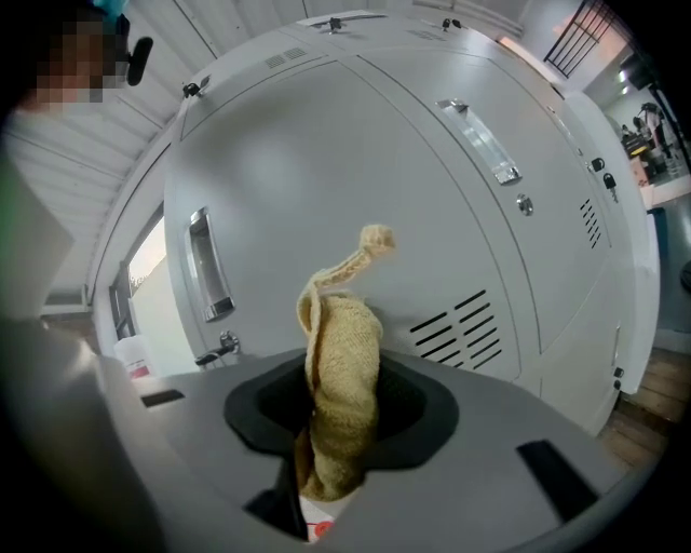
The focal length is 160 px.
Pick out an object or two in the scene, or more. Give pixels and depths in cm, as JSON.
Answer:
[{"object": "cloth", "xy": [342, 367], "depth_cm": 6.9}]

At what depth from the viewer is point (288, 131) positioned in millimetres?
121

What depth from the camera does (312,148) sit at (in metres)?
0.118

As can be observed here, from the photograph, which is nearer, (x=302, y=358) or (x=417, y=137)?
(x=302, y=358)

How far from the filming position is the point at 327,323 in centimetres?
8.1

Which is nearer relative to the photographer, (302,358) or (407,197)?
(302,358)

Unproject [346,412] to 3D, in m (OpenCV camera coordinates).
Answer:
(0.000, 0.062, 0.060)

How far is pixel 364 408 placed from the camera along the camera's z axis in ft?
0.201

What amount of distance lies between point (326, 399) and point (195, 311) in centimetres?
15.1

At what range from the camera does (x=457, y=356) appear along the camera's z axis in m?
0.101

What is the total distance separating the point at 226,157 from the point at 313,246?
14.7 centimetres

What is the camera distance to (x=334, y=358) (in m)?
0.071

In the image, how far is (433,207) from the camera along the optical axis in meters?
0.106

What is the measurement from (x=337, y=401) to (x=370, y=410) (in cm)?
1.7

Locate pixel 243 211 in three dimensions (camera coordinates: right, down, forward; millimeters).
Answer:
(-87, -53, 122)

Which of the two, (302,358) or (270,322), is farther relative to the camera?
(270,322)

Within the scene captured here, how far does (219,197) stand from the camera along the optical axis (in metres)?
0.126

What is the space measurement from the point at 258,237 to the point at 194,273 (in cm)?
8.3
